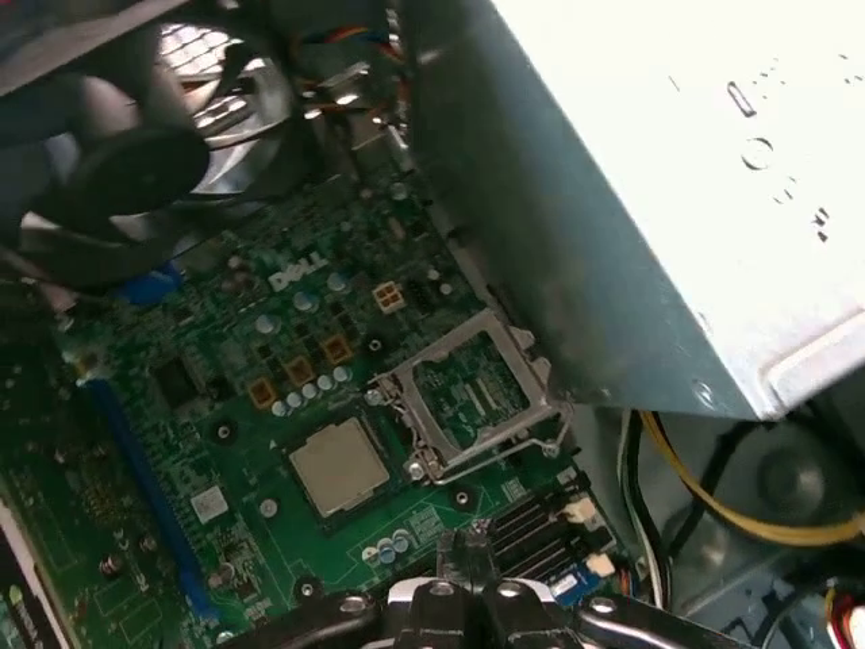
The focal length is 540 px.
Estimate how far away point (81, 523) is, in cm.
17.6
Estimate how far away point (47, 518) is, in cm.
16.5
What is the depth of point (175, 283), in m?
0.23
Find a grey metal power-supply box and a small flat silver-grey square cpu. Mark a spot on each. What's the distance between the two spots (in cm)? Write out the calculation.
Grey metal power-supply box: pixel (649, 203), depth ≈ 9.6 cm
Small flat silver-grey square cpu: pixel (339, 463), depth ≈ 22.2 cm
Gap in the image plane ≈ 10.9 cm
Depth gap = 22.2 - 9.6 = 12.6 cm
Total distance = √(gap in the image plane² + depth gap²) = √(10.9² + 12.6²) = 16.7 cm
